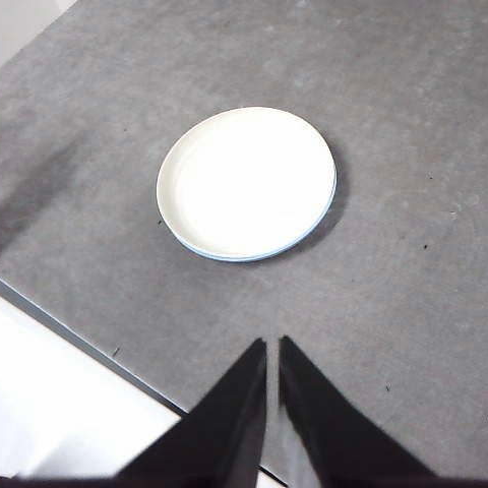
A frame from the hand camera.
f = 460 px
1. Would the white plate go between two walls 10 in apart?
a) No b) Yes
b
